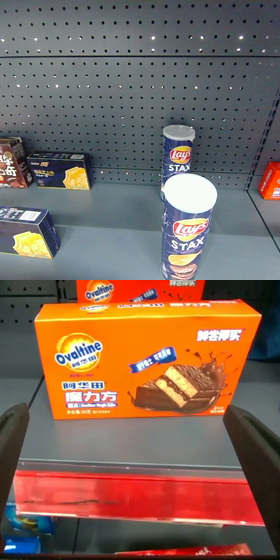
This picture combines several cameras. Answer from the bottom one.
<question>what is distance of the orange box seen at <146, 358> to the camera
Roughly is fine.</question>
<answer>About 25 centimeters.</answer>
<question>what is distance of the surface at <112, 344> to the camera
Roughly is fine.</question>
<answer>About 23 centimeters.</answer>
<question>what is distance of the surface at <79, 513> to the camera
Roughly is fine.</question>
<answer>About 24 centimeters.</answer>
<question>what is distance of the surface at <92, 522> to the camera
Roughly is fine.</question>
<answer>About 66 centimeters.</answer>
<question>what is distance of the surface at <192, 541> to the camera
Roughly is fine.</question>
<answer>About 64 centimeters.</answer>
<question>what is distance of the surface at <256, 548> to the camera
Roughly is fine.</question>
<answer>About 65 centimeters.</answer>
